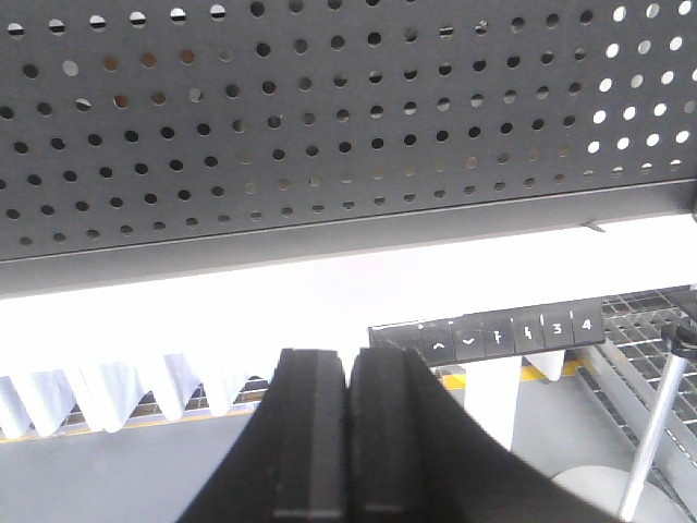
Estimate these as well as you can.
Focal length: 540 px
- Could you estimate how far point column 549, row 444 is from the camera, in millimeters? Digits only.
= 1142
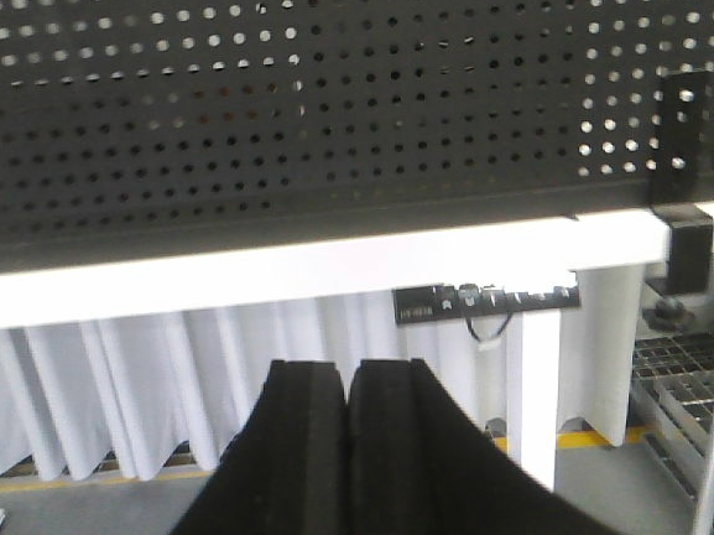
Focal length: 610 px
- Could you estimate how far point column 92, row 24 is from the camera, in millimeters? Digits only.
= 368
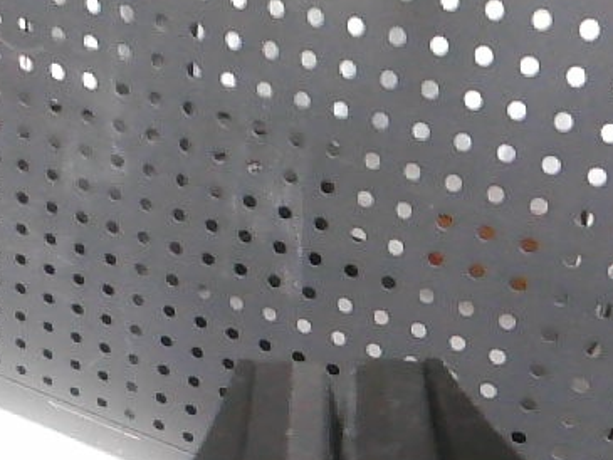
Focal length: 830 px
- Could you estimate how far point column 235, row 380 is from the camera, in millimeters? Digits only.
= 107
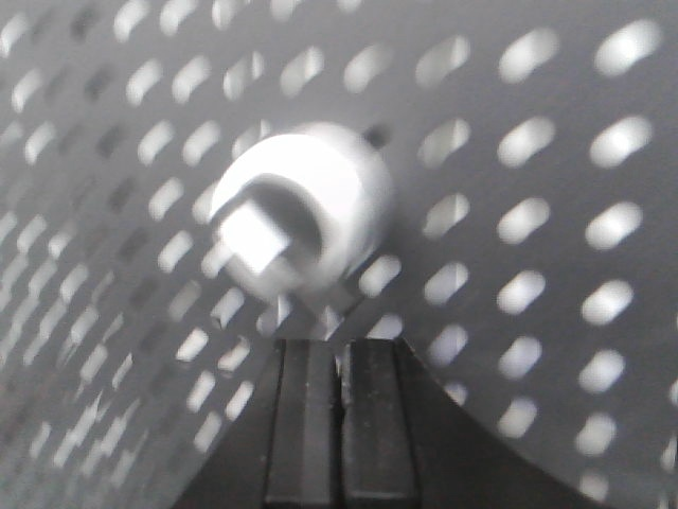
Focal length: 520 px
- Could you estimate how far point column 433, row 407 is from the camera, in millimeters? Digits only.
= 85
